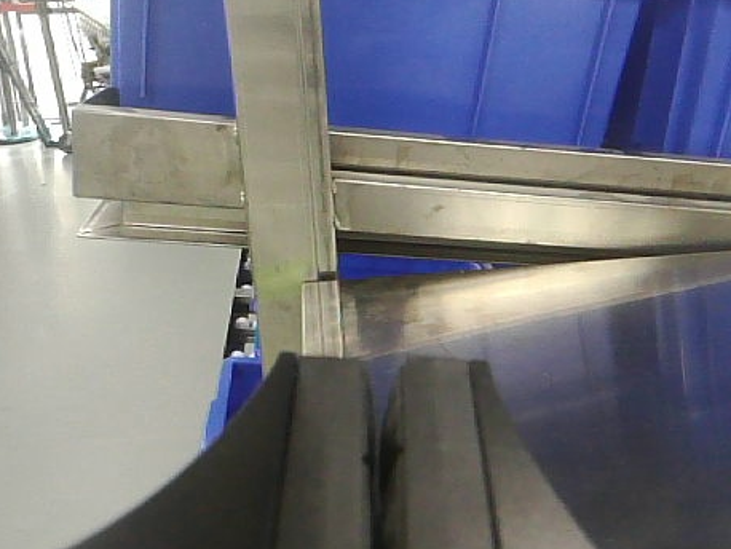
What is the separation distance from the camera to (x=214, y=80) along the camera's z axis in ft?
2.058

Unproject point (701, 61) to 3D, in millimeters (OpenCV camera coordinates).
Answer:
(270, -172, 635)

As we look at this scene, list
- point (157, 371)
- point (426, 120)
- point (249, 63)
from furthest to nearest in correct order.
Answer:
point (157, 371) → point (426, 120) → point (249, 63)

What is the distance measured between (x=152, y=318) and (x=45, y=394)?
0.377 m

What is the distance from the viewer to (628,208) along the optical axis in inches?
23.40

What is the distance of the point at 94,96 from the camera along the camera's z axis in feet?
2.040

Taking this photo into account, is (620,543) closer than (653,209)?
Yes

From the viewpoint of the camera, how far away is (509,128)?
692mm

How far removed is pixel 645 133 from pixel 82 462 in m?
1.047

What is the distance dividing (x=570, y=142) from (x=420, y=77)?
0.501ft

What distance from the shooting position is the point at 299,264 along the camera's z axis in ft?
1.832

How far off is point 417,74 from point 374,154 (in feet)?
0.367

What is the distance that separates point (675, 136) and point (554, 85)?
0.109m

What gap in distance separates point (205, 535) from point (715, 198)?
2.113ft

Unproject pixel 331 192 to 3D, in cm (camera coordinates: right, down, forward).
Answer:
(-2.4, -5.7, 54.6)

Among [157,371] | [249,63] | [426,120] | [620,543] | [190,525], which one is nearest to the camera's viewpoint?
[190,525]

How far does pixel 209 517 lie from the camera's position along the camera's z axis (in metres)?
0.078

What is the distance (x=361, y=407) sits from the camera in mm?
100

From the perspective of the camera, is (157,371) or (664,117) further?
(157,371)

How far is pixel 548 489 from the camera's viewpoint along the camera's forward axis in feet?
0.293

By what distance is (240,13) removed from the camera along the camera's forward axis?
49.3 cm

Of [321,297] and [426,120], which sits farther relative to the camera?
[426,120]

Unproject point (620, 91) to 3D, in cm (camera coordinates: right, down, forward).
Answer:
(23.6, -17.0, 73.2)
